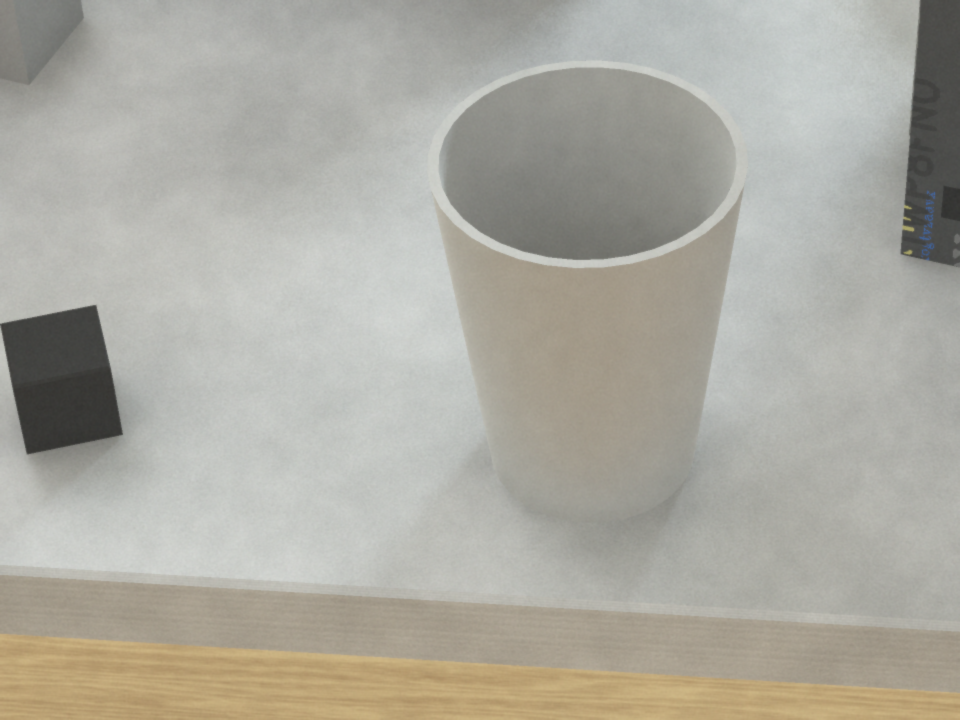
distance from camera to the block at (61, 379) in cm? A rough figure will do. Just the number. 83
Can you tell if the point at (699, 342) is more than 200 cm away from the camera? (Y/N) N
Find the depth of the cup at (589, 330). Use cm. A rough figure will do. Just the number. 75
